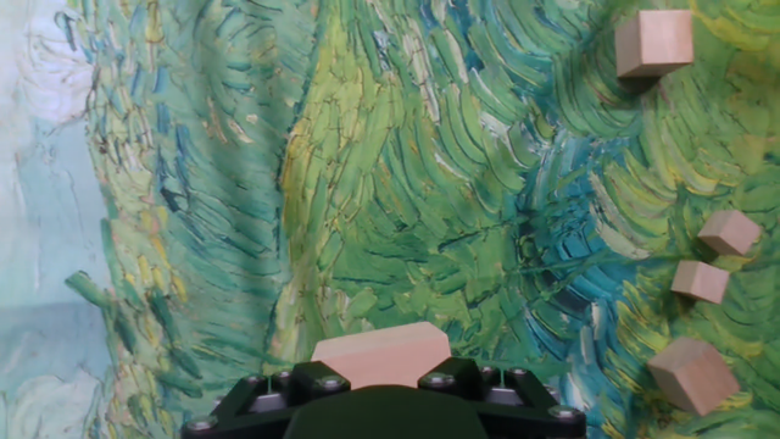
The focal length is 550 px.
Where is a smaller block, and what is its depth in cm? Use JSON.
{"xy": [729, 233], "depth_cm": 32.1}
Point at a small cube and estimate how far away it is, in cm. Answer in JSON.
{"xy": [653, 37], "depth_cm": 30.9}
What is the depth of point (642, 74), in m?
0.330
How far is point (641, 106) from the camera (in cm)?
33.8
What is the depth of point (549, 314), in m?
0.326
